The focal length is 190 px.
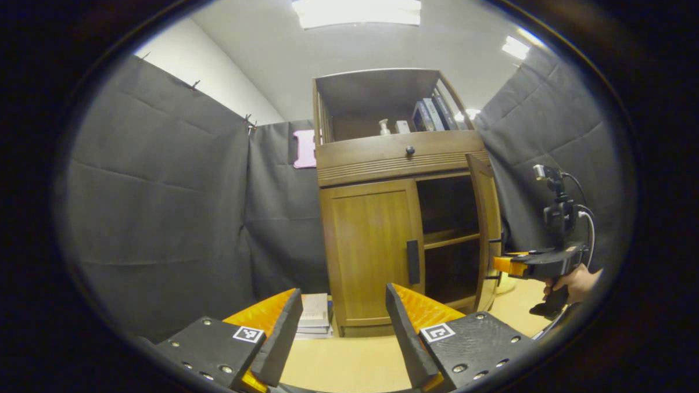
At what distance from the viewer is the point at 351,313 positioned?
0.515 m

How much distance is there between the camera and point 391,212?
0.546 m

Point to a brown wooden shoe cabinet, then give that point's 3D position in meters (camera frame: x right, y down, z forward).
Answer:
(400, 159), at (0.164, -0.134, 0.568)

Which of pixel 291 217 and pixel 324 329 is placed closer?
pixel 324 329

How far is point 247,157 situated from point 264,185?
1.040 ft

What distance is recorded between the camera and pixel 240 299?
763mm

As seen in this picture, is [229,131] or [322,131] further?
[229,131]

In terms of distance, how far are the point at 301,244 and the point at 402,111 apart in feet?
3.742

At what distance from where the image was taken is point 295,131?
1327mm

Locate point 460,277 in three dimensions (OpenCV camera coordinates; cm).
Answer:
(55.6, 45.1, 72.2)

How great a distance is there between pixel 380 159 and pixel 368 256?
343 millimetres

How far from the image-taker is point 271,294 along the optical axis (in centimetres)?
100.5

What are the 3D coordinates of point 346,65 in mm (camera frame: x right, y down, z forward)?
(-20, -2047, 1968)

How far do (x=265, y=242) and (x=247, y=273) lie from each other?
266 millimetres

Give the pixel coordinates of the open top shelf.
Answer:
[412,116]

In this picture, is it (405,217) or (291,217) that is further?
(291,217)

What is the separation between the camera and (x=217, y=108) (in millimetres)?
948

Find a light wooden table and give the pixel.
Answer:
[342, 363]

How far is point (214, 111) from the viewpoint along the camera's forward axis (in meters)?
0.927

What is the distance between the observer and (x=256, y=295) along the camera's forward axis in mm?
940
